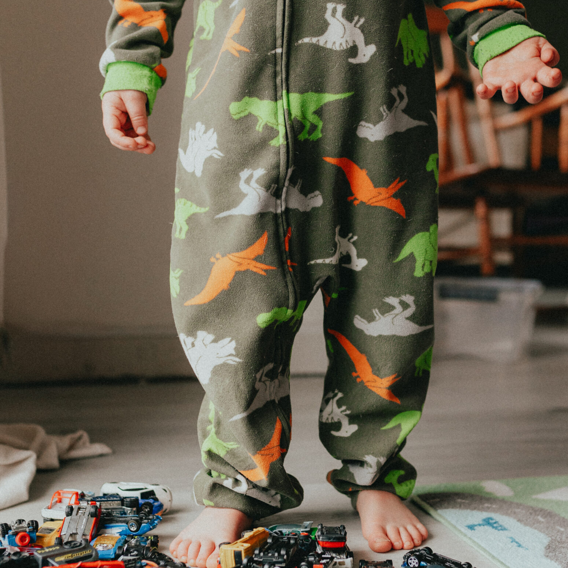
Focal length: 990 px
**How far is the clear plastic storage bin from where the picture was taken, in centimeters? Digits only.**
169.4

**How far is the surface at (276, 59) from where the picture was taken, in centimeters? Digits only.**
73.8

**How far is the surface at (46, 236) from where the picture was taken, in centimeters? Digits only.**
132.3

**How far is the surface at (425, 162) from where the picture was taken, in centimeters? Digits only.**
79.9

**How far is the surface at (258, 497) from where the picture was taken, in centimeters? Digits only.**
79.6

